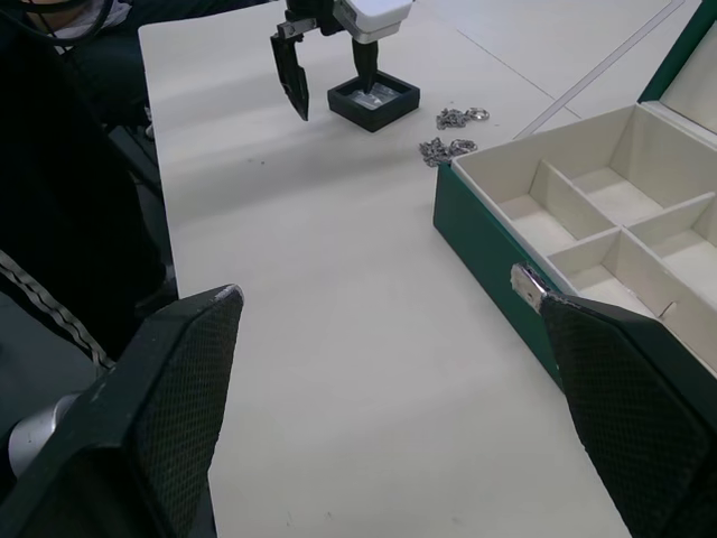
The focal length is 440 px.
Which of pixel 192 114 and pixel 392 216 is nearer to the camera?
pixel 392 216

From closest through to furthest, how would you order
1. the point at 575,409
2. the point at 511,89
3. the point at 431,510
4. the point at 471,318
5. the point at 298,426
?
the point at 575,409
the point at 431,510
the point at 298,426
the point at 471,318
the point at 511,89

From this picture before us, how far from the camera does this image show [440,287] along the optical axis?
0.295m

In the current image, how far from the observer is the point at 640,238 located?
0.934 ft

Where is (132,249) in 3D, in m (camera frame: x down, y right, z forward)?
(-0.037, -0.453, 0.875)

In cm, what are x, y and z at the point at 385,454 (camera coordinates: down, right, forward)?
(9.7, 1.5, 22.6)

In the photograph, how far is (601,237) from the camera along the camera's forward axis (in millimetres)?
266

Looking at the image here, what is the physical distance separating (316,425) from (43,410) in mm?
261

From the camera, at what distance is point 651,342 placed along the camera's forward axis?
0.070m

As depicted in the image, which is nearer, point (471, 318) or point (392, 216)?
point (471, 318)

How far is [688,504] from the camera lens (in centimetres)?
6.0

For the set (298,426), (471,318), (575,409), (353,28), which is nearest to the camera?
(575,409)

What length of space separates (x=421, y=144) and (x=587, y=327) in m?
0.339

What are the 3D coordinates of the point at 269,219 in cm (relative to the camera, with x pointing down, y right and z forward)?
(-3.9, -7.1, 34.9)

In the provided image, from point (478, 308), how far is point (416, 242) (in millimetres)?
70

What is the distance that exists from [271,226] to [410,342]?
147 millimetres

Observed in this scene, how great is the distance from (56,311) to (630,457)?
887 mm

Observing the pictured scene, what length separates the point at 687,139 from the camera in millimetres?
291

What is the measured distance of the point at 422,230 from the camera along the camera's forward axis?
331 millimetres

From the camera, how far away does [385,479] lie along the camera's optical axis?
0.218m

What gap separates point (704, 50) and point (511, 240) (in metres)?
0.214

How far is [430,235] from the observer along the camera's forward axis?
32.7 cm

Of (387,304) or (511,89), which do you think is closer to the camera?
(387,304)
